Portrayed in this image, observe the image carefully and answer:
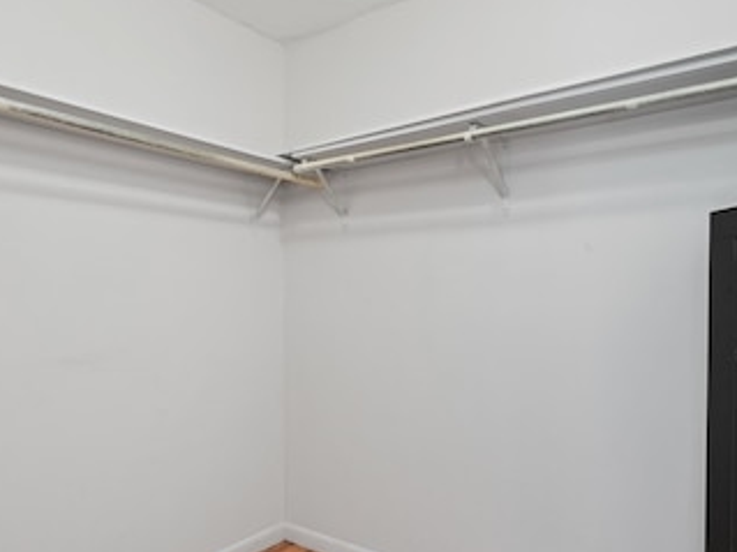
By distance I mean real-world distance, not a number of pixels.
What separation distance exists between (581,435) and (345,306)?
1.17 m

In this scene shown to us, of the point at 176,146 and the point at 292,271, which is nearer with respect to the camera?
the point at 176,146

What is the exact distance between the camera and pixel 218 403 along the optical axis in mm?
2493

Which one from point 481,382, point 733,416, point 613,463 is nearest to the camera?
point 733,416

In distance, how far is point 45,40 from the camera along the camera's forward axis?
1979mm

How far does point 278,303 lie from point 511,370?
1.26 m

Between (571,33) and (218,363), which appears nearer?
(571,33)

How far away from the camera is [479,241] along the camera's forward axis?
217cm

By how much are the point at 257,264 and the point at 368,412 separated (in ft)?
2.94

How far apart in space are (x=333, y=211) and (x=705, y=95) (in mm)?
1573

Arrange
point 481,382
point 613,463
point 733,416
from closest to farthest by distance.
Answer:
point 733,416
point 613,463
point 481,382

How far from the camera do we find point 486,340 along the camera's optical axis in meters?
2.13

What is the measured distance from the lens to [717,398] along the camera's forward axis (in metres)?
1.40

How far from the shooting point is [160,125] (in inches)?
77.5

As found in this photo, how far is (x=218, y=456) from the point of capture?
248 centimetres

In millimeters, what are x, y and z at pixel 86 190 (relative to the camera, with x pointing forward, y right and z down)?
(2083, -1039, -312)

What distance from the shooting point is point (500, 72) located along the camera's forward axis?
210cm

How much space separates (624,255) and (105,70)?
6.63 ft

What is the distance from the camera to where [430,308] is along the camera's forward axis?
229 cm

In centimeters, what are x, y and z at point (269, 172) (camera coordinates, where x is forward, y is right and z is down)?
(239, -42, -44)

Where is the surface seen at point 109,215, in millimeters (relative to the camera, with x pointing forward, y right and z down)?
(2144, -985, -225)

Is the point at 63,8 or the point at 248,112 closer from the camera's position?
the point at 63,8

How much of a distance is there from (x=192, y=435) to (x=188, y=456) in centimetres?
9
